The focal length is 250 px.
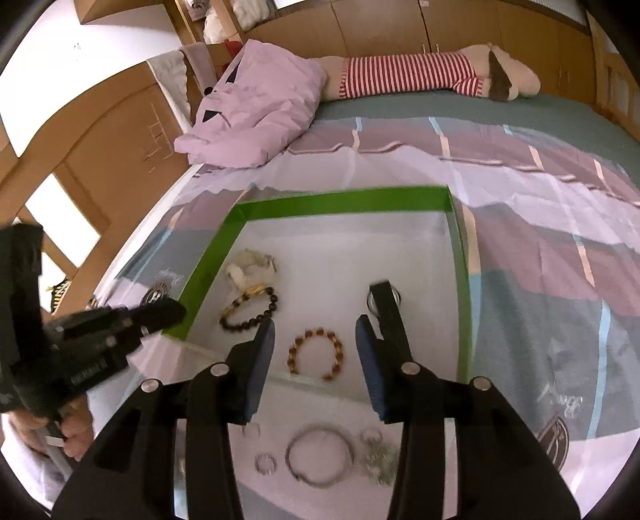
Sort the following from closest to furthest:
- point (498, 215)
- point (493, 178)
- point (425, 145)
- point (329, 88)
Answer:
point (498, 215)
point (493, 178)
point (425, 145)
point (329, 88)

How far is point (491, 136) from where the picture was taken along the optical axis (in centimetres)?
37.3

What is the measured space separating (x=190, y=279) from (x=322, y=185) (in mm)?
280

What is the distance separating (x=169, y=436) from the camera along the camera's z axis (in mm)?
50

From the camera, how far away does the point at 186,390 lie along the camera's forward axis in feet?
0.230

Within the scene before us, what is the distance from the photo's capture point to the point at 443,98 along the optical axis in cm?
60.7

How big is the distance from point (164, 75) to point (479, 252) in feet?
3.082

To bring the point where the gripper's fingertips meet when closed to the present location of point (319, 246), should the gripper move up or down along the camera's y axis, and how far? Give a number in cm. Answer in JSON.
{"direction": "up", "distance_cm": 5.6}

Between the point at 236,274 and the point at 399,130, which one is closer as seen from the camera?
the point at 236,274

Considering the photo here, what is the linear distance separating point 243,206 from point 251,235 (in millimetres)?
48

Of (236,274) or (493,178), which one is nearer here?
(236,274)

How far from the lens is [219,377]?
73mm

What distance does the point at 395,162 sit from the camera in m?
0.400

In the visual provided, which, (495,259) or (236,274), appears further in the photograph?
(236,274)

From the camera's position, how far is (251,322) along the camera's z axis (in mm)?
278

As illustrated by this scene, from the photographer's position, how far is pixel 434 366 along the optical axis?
0.616ft

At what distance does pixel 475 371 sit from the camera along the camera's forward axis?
17.0 centimetres

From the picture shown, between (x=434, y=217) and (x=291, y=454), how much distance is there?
290mm

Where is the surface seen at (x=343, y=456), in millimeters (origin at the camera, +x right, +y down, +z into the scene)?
(23, 167, 161)

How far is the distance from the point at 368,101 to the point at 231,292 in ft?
2.583

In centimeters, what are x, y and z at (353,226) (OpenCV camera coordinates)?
(4.6, -4.3, 30.5)

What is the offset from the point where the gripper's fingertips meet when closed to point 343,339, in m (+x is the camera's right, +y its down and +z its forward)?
(0.025, 0.041, 0.106)

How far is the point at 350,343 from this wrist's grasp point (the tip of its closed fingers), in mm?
114

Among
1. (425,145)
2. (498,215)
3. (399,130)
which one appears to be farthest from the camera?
(399,130)

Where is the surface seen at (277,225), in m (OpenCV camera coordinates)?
(-0.054, -0.049, 0.338)

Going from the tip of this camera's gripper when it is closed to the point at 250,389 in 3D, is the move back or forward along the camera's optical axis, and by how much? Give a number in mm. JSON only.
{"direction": "back", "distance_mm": 55}

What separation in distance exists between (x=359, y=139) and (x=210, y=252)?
40.4 centimetres
